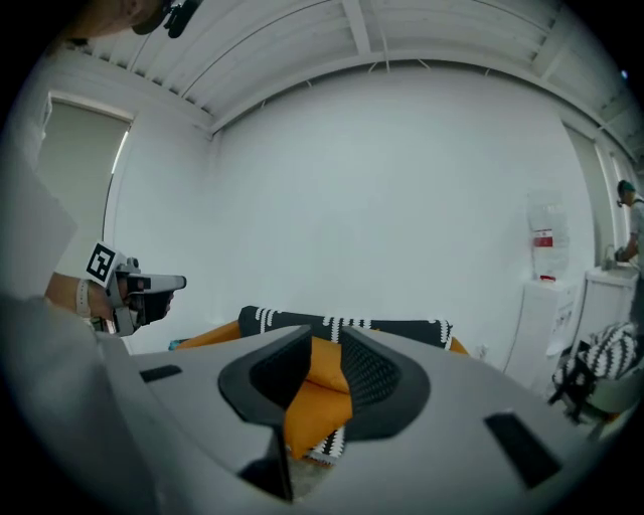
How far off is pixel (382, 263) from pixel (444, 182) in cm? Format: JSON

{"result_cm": 64.5}

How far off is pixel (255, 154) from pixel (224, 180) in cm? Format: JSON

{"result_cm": 48.0}

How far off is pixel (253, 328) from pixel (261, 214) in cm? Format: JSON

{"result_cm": 95.2}

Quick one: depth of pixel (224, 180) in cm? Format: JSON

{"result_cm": 141.2}

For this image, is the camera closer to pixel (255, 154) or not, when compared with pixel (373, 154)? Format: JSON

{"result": false}

